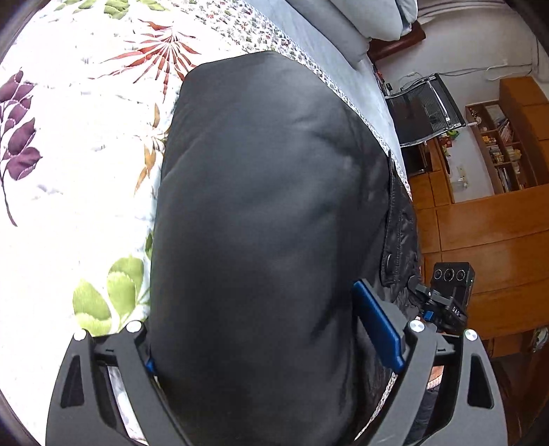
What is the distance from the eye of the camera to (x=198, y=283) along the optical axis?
7.2 centimetres

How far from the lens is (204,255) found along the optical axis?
2.98 inches

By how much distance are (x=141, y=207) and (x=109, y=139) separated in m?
0.050

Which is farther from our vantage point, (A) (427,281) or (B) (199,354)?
(A) (427,281)

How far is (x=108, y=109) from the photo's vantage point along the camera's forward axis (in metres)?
0.094

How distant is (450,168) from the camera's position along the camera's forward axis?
5.820 ft

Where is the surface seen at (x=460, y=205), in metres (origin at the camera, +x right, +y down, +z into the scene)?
(1.485, -0.148, 1.242)

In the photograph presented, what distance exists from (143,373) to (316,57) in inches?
22.11

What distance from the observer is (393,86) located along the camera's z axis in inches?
57.31

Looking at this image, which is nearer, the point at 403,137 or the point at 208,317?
the point at 208,317

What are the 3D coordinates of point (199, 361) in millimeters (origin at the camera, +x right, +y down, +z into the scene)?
(-27, 50, 63)

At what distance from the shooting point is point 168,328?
67 mm

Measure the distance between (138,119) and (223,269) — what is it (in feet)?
0.396

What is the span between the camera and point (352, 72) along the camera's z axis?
1.837ft

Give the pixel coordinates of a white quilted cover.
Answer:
[65, 213]

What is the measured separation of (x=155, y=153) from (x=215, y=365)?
127mm

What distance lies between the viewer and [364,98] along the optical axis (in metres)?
0.567

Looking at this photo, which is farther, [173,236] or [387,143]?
[387,143]
